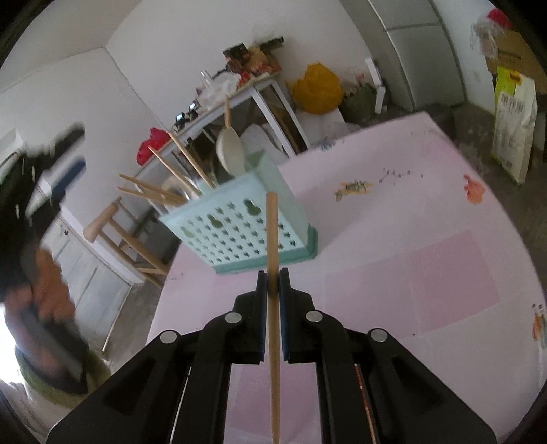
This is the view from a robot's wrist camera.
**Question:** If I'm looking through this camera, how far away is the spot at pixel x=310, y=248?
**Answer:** 0.271 m.

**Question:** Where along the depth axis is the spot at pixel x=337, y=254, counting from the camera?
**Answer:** 0.258 m.

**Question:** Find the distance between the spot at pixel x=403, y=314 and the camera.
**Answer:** 0.159 m.

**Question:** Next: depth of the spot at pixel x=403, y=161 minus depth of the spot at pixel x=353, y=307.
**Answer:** 0.105 m.

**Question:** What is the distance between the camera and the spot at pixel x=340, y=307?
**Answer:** 0.205 m.

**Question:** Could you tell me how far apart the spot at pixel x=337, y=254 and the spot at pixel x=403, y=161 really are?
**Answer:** 0.213 m.

